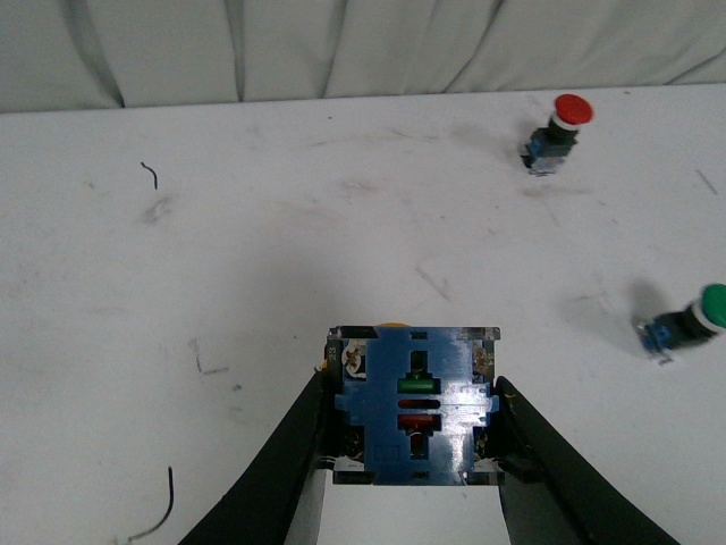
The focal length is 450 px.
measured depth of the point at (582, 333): 380 mm
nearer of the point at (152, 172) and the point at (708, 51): The point at (152, 172)
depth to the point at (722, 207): 485 mm
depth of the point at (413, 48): 429 mm
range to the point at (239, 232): 380 mm
